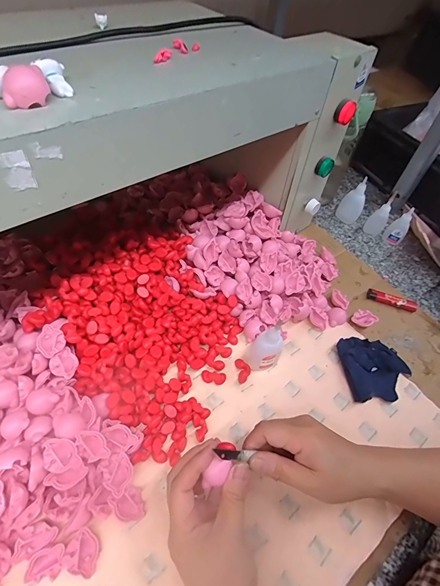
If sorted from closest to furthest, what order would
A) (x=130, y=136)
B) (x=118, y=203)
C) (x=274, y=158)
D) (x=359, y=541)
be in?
(x=130, y=136)
(x=359, y=541)
(x=274, y=158)
(x=118, y=203)

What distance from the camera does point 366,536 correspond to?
0.312 m

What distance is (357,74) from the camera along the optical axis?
37.1 centimetres

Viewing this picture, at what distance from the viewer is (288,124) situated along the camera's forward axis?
35.3 centimetres

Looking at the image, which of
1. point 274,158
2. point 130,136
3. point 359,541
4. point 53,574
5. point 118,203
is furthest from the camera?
point 118,203

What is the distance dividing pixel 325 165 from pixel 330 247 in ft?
0.522

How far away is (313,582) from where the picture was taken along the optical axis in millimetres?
287

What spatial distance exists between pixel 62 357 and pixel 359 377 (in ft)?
1.210

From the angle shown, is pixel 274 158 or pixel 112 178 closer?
pixel 112 178

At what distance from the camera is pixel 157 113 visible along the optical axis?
244 millimetres

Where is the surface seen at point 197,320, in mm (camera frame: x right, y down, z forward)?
(-30, 38, 414)

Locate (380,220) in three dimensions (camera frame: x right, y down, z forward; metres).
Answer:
(0.299, -0.136, 0.570)

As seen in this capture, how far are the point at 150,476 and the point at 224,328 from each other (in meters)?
0.200

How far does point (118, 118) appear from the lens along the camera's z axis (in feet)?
0.744

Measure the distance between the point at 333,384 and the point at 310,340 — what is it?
2.68 inches

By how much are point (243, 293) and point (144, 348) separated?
0.149 metres

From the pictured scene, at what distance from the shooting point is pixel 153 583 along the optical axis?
27.8cm

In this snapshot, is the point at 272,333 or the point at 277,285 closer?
the point at 272,333

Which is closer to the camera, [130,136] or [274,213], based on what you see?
[130,136]

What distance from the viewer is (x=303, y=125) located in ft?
1.216

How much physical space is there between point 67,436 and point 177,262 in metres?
0.247

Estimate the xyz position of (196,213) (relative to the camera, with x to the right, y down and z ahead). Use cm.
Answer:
(-3.7, -12.5, 48.0)

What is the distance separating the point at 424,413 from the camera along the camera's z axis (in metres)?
0.393
